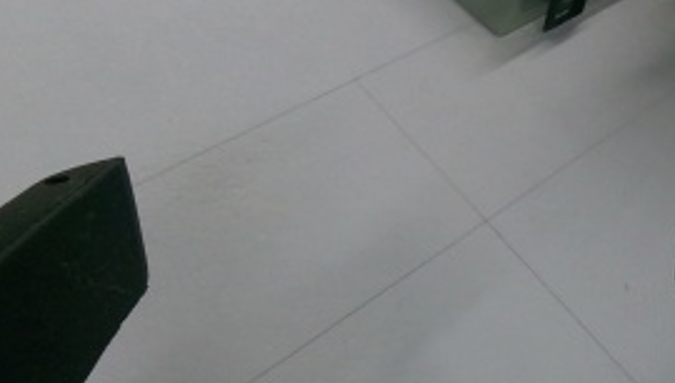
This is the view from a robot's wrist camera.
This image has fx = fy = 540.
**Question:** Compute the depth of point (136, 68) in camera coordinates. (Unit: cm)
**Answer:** That's 25.6 cm.

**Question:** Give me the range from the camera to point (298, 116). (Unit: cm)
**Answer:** It's 24.6 cm away.

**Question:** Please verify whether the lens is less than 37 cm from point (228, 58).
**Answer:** Yes.

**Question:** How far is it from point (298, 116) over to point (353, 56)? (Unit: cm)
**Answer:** The distance is about 4.7 cm.

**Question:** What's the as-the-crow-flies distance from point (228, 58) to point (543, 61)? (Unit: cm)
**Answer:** Roughly 15.7 cm.

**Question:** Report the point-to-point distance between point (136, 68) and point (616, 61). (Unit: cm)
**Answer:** It's about 23.8 cm.

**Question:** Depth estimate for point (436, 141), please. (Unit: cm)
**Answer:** The camera is 24.2 cm from point (436, 141).

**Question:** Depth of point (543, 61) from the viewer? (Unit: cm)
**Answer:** Close to 27.4 cm.

